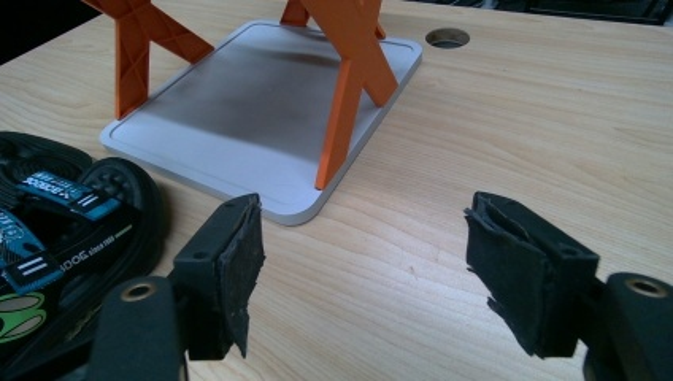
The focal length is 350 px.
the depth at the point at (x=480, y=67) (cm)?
Looks like 35.3 cm.
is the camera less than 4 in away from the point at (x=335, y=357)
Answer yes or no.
No.
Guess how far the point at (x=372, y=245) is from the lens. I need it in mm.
234 mm or so.
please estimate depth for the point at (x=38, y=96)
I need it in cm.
41.4 cm.
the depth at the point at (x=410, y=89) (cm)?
Somewhere near 34.1 cm.
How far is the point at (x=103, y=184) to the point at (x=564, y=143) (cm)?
They're about 35.5 cm apart.
